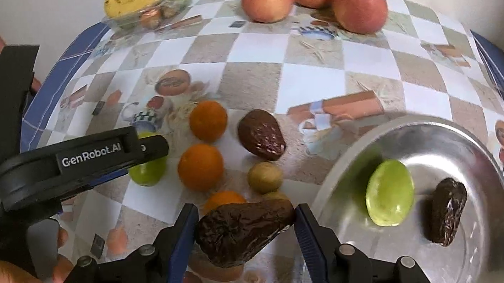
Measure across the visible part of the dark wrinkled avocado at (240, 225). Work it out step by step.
Physical span ≈ 3.2 cm
Edges: (222, 204), (261, 250)
Span in the image = sqrt((261 - 222)^2 + (250 - 204)^2) = 60 px
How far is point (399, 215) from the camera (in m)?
0.12
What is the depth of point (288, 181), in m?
0.17
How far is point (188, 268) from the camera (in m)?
0.16
